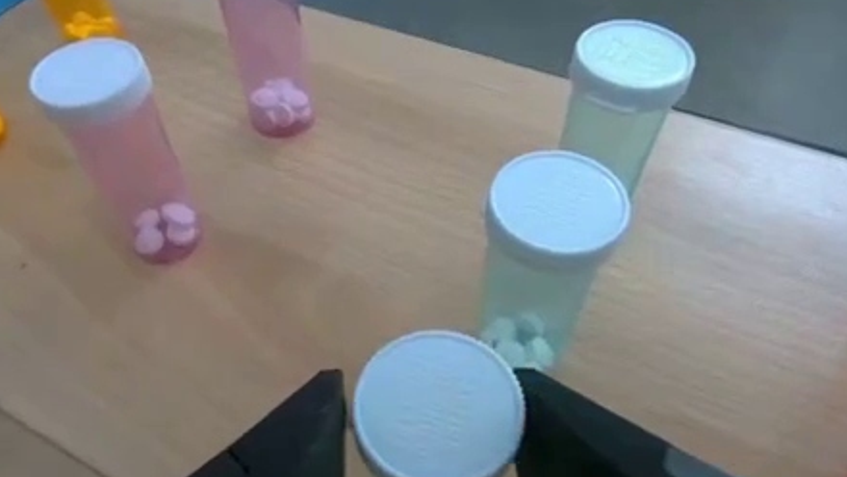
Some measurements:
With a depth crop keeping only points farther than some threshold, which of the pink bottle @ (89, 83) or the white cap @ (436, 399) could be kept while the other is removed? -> The pink bottle
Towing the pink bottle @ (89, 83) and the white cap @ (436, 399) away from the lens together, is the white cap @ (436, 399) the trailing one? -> Yes
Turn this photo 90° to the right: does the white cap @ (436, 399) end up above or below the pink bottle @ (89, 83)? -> Below
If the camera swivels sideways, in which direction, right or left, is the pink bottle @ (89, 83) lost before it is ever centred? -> Right
